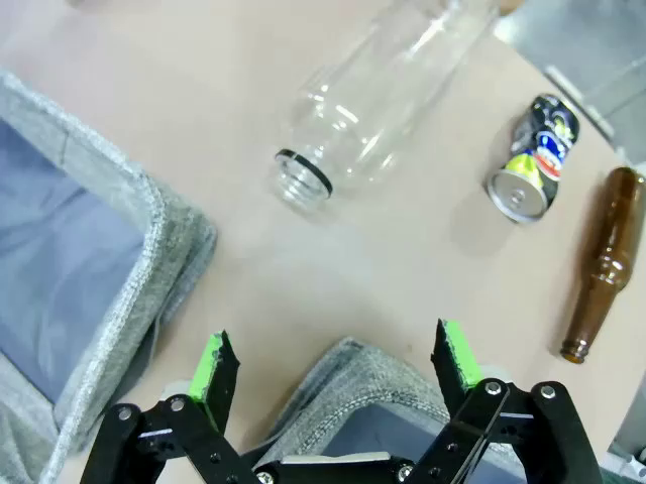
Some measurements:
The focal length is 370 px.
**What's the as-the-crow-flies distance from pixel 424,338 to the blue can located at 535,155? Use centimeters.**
16.4 cm.

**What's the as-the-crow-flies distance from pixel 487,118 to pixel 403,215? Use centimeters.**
12.3 cm.

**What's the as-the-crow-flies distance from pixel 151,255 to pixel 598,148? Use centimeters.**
41.2 cm.

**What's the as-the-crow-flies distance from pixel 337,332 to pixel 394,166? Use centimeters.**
12.8 cm.

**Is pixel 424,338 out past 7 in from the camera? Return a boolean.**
True

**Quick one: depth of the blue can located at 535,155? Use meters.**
0.245 m.

